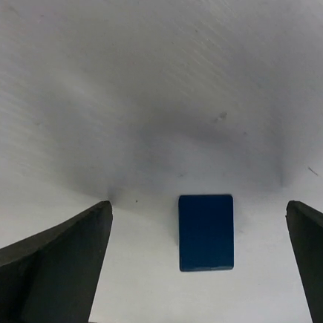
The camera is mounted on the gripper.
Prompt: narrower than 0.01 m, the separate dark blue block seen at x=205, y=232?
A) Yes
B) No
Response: B) No

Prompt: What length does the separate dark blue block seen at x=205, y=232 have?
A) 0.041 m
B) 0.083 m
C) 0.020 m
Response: A) 0.041 m

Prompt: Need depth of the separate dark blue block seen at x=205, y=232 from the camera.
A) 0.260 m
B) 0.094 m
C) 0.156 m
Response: C) 0.156 m

